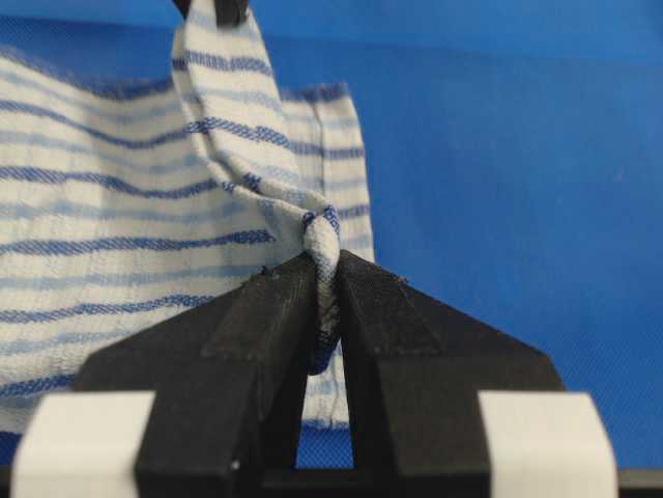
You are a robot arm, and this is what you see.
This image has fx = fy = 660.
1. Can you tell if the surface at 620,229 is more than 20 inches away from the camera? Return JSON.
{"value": false}
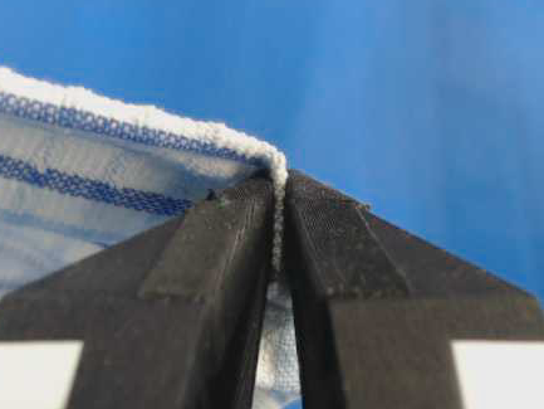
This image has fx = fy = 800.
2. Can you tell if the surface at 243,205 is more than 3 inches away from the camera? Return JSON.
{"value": true}
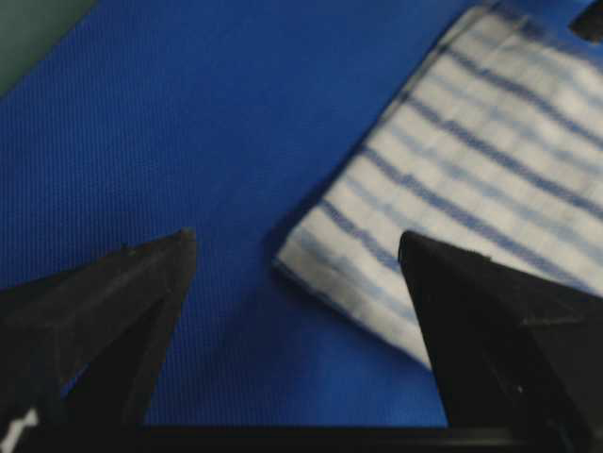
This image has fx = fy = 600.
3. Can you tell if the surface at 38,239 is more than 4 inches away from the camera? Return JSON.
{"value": true}
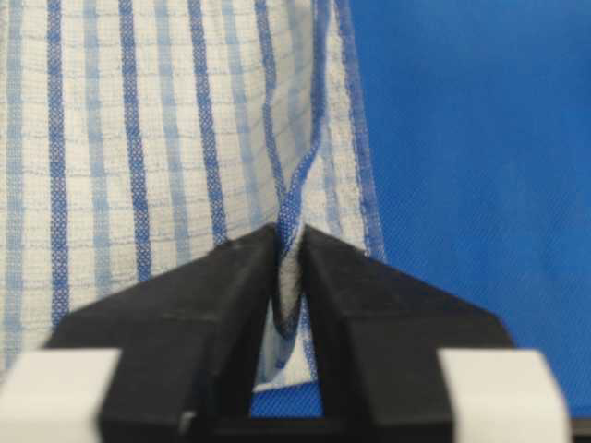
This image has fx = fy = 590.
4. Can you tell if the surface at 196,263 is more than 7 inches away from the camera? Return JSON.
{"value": false}
